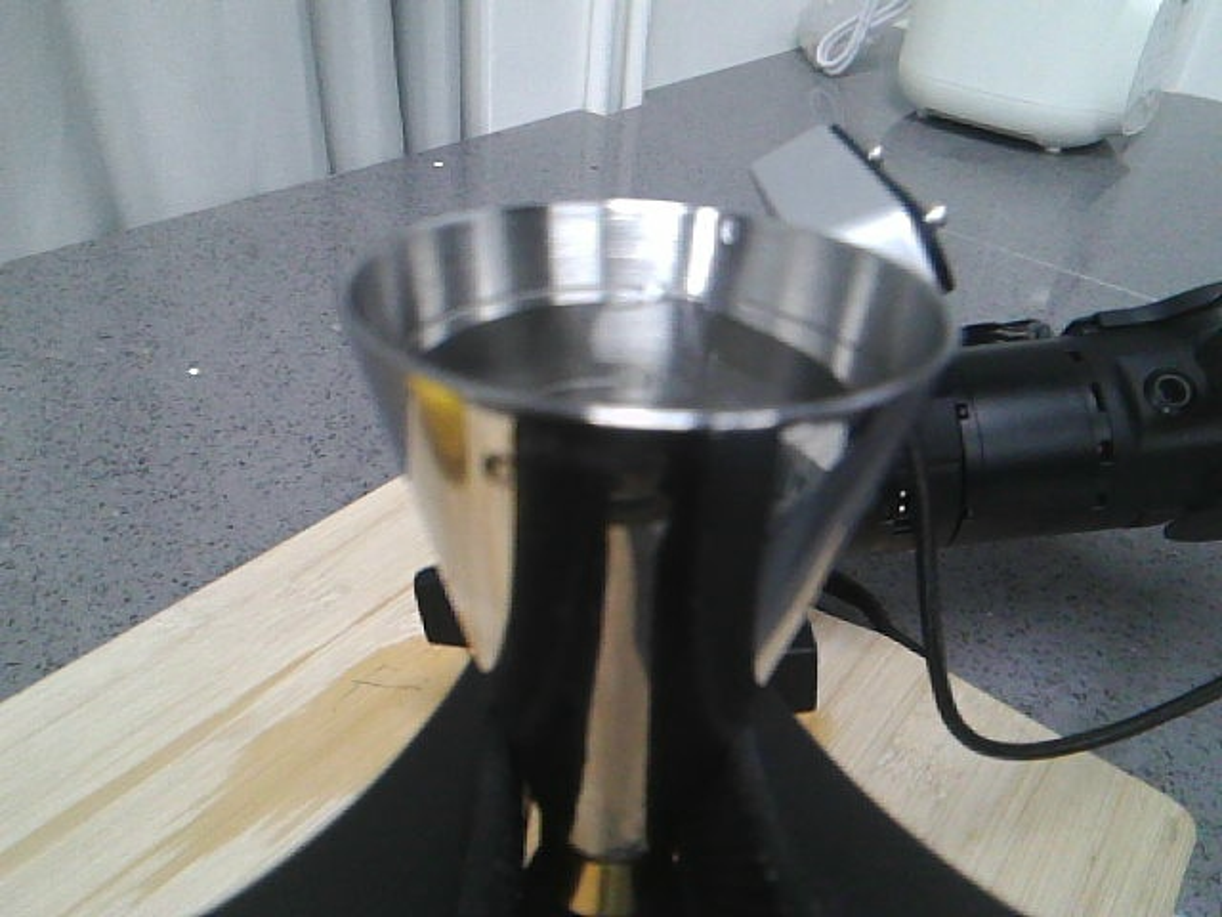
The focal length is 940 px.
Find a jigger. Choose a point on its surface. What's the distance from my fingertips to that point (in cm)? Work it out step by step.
Where the fingertips would meet: pixel (609, 687), depth ≈ 11.6 cm
Jigger: pixel (736, 438), depth ≈ 5.9 cm
Forward = object depth − fingertip depth = 5.9 − 11.6 = -5.7 cm
Right of the fingertips ≈ 0.8 cm
Down from the fingertips ≈ -3.2 cm
Straight-line distance = √(forward² + right² + down²) = √((-5.7)² + 0.8² + (-3.2)²) = 6.6 cm
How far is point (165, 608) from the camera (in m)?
0.329
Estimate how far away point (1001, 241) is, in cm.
64.6
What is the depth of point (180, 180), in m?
0.591
